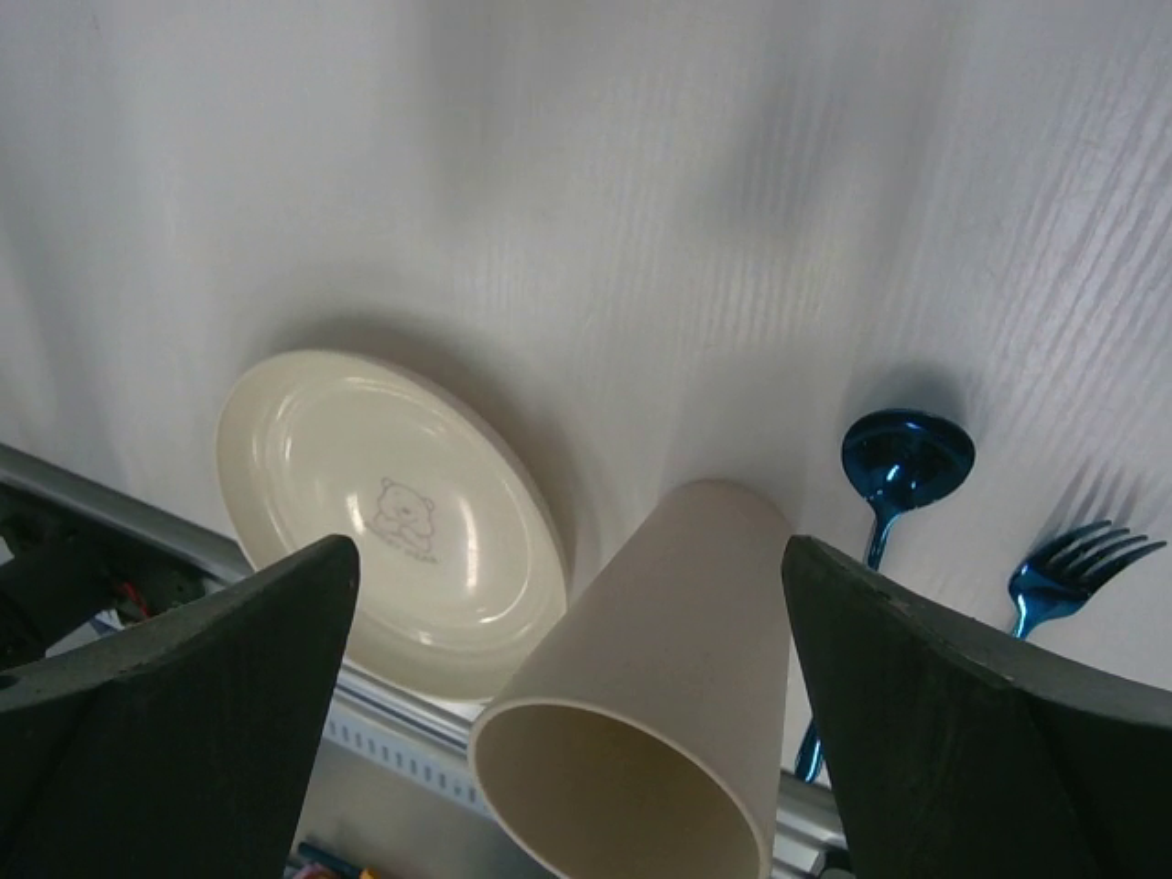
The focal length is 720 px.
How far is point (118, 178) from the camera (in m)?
0.33
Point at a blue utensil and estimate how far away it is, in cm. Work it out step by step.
Pixel: (1064, 572)
Edges: (1052, 540), (1093, 594)
Size in the image = sqrt((1093 - 1052)**2 + (594 - 540)**2) = 68 px
True size ~ 2.3 cm
Depth = focal length * true size / size in the image = 720 * 2.3 / 68 = 24.4 cm
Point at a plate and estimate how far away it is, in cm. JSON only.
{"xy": [336, 444], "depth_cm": 35.4}
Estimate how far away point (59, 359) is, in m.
0.42
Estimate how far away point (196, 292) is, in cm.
34.2
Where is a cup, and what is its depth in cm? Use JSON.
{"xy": [625, 755], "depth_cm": 23.5}
